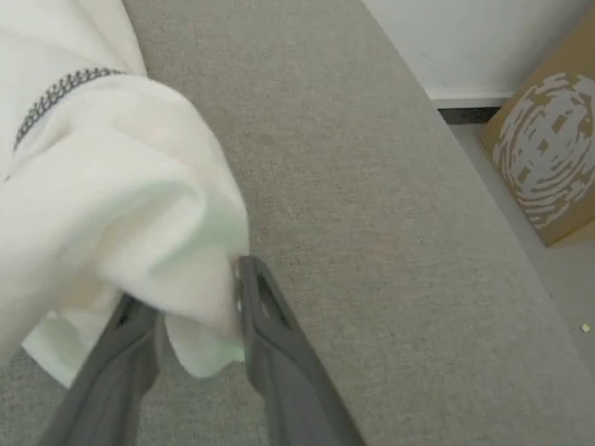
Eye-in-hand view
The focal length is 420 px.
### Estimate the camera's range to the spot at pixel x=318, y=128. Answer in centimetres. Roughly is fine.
24 centimetres

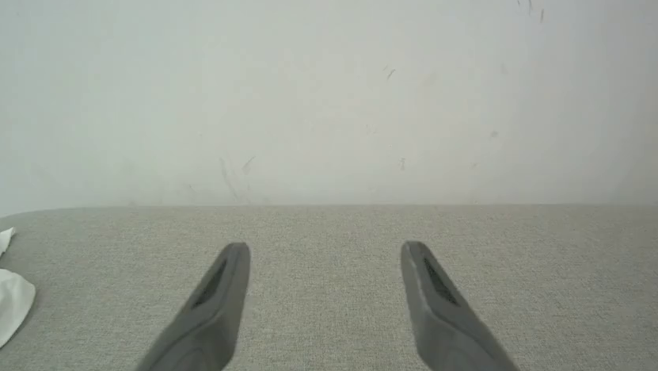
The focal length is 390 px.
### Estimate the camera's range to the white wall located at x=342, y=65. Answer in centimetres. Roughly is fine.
49 centimetres

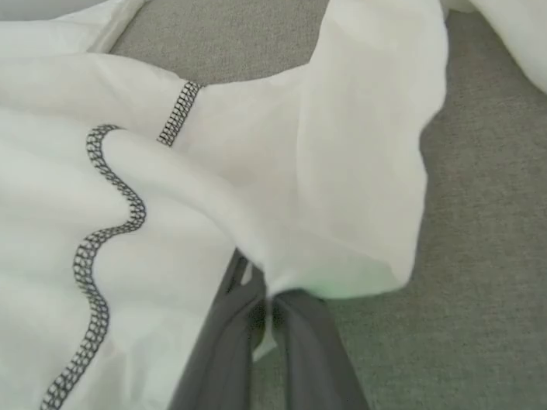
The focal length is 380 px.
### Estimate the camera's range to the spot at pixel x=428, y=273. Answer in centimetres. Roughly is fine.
13 centimetres

